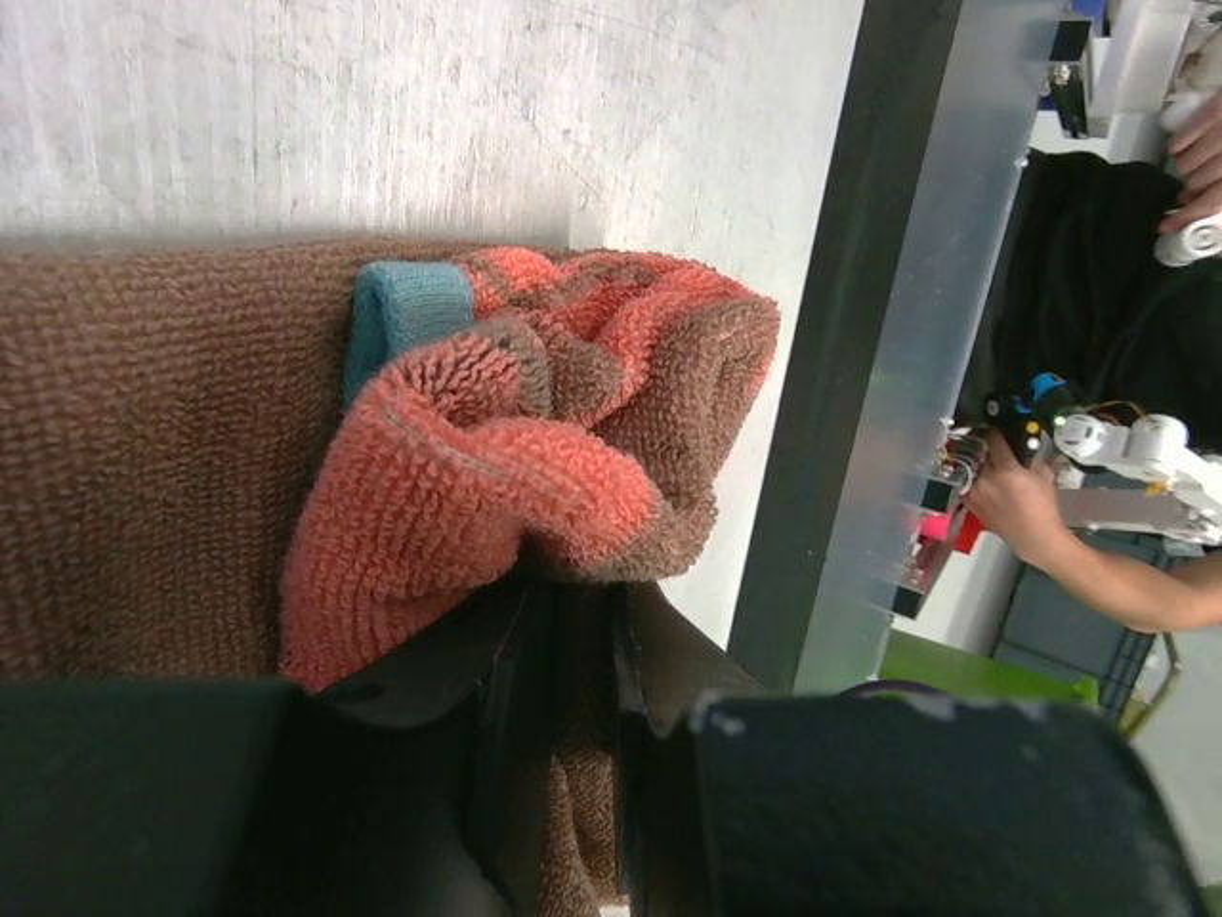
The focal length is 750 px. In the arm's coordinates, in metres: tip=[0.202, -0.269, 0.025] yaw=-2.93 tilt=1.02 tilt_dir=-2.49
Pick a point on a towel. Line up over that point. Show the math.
Towel: pixel (558, 438)
Where the gripper would land: (516, 525)
Error right in the image ≈ -0.037 m (measured parallel to the ground, though from here the point appears right of the landing spot)
Error up in the image ≈ 0.049 m
Image right, in the arm's axes = (cos(yaw), sin(yaw)) = (cos(-2.93), sin(-2.93)) = (-0.978, -0.210)
Image up, in the arm's axes = (-sin(yaw), cos(yaw)) = (0.210, -0.978)
Move = error right × image right + error up × image up = -0.037 × (-0.978, -0.210) + 0.049 × (0.210, -0.978) = (0.046, -0.040) m
Target = tip + move = (0.202, -0.269) + (0.046, -0.040) = (0.248, -0.309) m
Length of the move = √(0.046² + (-0.040)²) = 0.061 m
Lined up before the move (within 0.02 m)? 0.061 ≥ 0.02, so no
